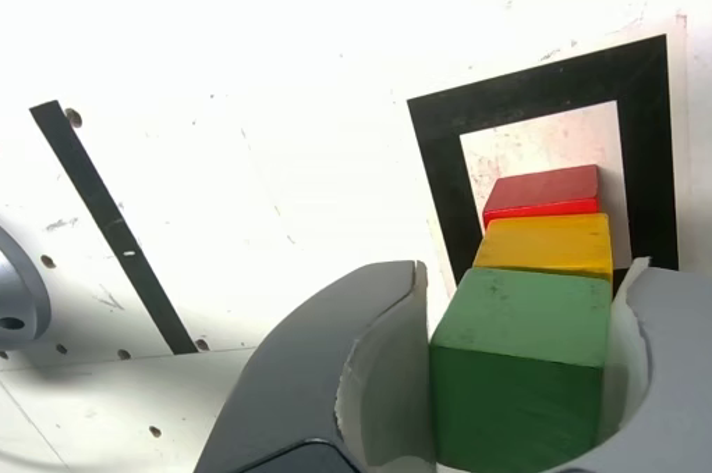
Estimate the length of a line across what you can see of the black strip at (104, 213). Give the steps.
Real size ≈ 14.9 cm
Endpoints: (42, 104), (185, 353)
Size in pixels = √((185 - 42)² + (353 - 104)²) = 287 px
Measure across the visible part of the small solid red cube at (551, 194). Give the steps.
Real size ≈ 4.0 cm
Endpoints: (487, 203), (598, 188)
Size in pixels = √((598 - 487)² + (203 - 188)²) = 112 px
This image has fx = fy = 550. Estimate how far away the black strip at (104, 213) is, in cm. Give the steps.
Depth = focal length × real size / size in pixels = 550 × 14.9 / 287 = 28.6 cm
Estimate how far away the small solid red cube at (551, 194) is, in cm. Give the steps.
Depth = focal length × real size / size in pixels = 550 × 4.0 / 112 = 19.6 cm
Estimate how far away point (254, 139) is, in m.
0.247
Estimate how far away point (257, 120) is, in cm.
24.2
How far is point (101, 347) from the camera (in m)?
0.350
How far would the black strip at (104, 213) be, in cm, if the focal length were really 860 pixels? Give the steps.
Depth = focal length × real size / size in pixels = 860 × 14.9 / 287 = 44.6 cm
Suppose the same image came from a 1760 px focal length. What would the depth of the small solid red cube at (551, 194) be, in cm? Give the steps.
Depth = focal length × real size / size in pixels = 1760 × 4.0 / 112 = 62.9 cm
